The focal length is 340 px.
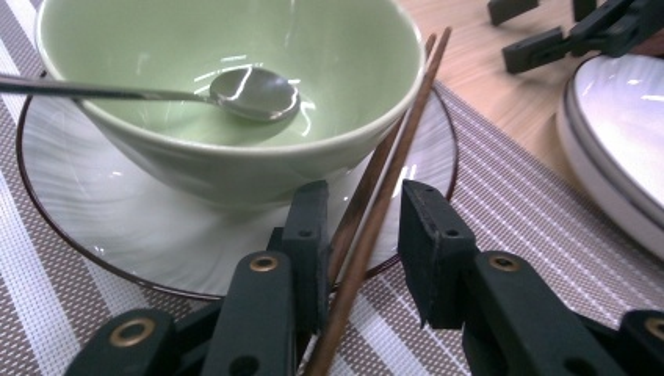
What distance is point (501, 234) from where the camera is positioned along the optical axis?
0.175m

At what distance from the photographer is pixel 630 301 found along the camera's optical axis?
0.545ft

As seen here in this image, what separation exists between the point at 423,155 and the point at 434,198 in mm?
84

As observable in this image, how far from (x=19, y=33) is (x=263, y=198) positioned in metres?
0.207

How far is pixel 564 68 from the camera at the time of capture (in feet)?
0.963

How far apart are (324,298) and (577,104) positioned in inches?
7.58

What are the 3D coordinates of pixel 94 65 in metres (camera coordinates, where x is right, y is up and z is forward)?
(-0.080, 0.041, 0.113)

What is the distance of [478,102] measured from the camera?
23.9 centimetres

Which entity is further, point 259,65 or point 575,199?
point 575,199

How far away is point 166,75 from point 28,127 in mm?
54

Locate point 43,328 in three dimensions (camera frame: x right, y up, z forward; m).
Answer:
(-0.099, -0.048, 0.115)

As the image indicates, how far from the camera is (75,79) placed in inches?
3.80

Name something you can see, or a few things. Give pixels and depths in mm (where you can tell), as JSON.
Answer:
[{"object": "metal spoon", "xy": [251, 93], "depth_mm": 161}, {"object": "chopsticks", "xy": [387, 196]}]

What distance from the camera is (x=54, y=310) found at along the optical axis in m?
0.119

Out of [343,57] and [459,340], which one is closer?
[459,340]

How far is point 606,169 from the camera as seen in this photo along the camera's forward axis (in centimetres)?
16.8

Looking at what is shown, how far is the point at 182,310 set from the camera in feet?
0.393

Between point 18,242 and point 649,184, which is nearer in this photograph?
point 18,242
